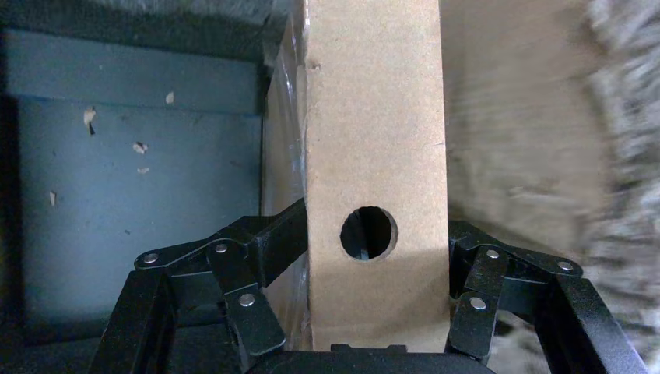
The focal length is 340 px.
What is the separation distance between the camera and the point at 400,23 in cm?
11.9

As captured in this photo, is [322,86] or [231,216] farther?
[231,216]

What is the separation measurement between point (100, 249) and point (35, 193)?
60mm

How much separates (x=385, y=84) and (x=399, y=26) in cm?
2.2

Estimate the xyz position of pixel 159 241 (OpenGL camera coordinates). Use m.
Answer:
(-0.143, -0.042, -0.280)

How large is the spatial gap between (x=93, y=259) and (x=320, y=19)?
0.265m

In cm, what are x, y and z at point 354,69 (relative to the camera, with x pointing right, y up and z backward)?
(0.8, 4.2, -11.6)

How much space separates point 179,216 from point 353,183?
0.216 m

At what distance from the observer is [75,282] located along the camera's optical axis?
266 millimetres

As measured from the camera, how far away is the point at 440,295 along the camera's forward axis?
11.7 cm

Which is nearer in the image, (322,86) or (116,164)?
(322,86)

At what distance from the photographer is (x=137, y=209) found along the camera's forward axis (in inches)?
10.68

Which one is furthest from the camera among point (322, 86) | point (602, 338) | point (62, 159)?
point (62, 159)

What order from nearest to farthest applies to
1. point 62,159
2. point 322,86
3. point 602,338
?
point 602,338 < point 322,86 < point 62,159

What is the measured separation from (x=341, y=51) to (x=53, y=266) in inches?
11.13

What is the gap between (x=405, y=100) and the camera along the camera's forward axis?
118 mm

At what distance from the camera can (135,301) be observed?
0.280ft

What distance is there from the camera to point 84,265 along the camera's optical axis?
26.6 cm

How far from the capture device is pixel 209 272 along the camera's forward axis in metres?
0.100

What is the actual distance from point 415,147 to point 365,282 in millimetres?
49

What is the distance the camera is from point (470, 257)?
0.379 ft

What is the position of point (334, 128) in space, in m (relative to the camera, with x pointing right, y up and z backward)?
(0.001, 0.021, -0.115)

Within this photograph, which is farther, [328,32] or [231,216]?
[231,216]
